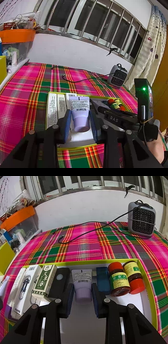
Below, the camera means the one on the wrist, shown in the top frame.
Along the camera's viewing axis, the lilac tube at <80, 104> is 12.7 cm out.
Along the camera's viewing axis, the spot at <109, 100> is 29.0 cm out.
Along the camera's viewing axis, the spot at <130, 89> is 82.4 cm out.
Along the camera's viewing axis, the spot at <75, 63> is 64.9 cm out.
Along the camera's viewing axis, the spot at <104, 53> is 66.8 cm out.
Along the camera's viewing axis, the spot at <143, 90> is 11.2 cm out.
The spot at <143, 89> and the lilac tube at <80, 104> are 11.7 cm apart.
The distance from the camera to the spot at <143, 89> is 11.3 cm.
